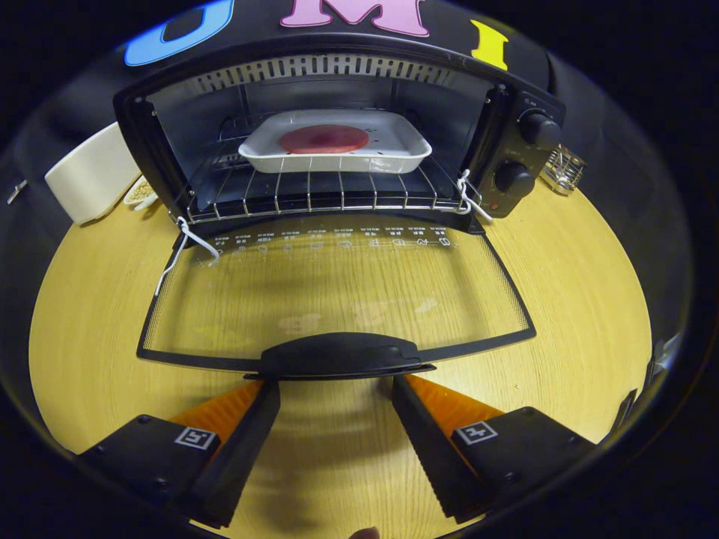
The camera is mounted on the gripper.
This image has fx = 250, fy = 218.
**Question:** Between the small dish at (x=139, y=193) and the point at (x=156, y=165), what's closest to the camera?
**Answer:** the point at (x=156, y=165)

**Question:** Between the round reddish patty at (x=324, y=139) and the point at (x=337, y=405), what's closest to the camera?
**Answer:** the point at (x=337, y=405)

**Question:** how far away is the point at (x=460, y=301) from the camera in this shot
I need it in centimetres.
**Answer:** around 19.2 cm

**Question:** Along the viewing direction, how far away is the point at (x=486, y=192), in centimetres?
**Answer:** around 18.6 cm

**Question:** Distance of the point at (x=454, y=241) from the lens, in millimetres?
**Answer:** around 228 mm

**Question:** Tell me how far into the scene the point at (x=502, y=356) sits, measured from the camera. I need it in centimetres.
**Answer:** around 17.5 cm

